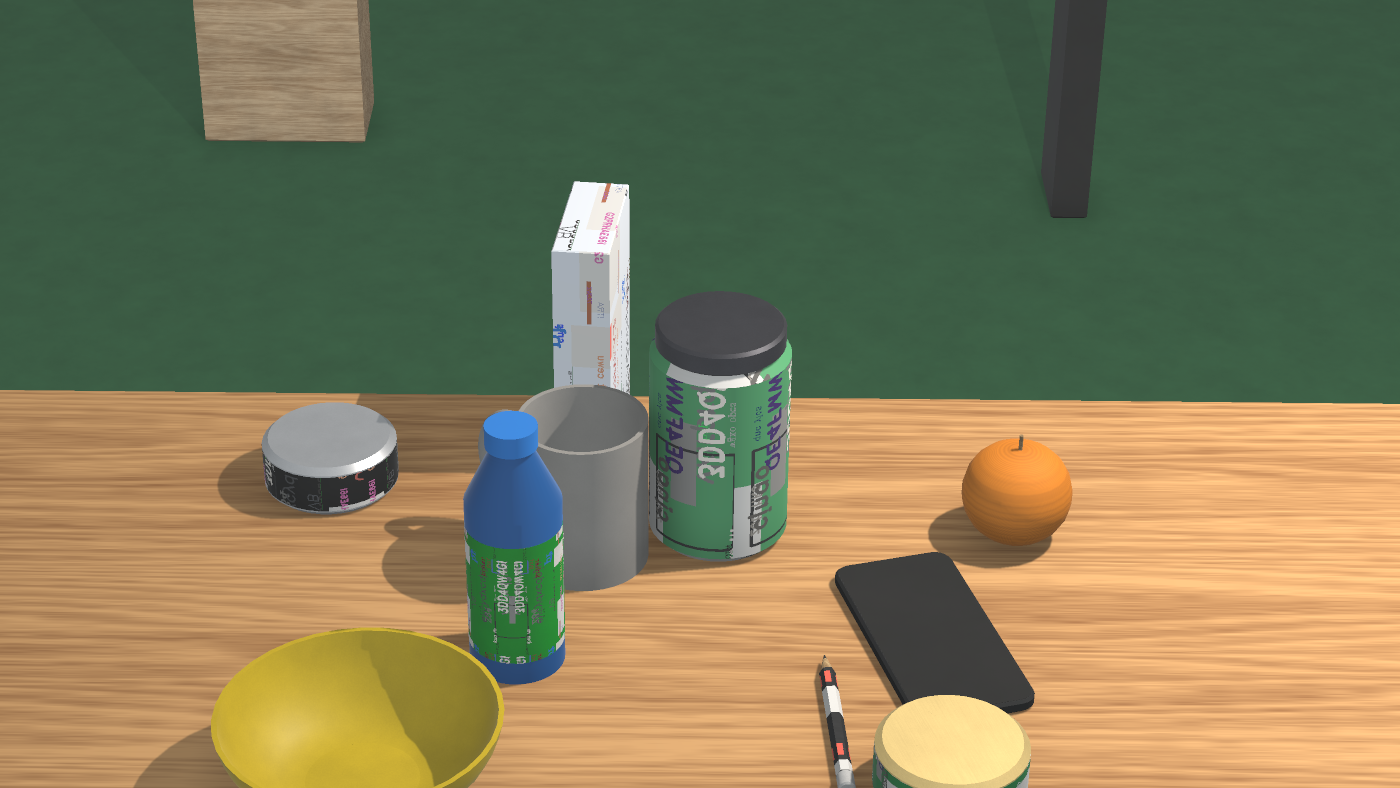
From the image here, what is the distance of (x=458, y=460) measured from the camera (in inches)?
71.02

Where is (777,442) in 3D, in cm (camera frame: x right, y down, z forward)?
(4.7, 2.9, 167.9)

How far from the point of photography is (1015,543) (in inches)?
67.31

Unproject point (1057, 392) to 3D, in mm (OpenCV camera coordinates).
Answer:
(471, -2, 3671)

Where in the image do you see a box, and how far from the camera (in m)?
(592, 288), 1.721 m

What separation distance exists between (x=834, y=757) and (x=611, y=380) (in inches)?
12.98

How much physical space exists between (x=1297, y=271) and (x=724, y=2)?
1223 millimetres

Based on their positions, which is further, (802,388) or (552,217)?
(552,217)

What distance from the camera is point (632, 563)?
66.50 inches

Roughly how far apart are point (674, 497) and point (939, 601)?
0.564 ft

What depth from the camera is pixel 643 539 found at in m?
1.693

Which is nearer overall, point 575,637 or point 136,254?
point 575,637

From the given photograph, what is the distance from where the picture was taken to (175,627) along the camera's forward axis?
1647 mm

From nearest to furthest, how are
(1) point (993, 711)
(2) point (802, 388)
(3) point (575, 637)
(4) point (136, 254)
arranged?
(1) point (993, 711), (3) point (575, 637), (2) point (802, 388), (4) point (136, 254)

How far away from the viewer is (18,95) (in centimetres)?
439.8

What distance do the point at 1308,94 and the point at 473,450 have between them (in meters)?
2.910

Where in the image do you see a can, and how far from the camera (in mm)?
(950,746), 1505 mm

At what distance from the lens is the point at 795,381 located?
3.687m

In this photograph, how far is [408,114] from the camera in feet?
14.289
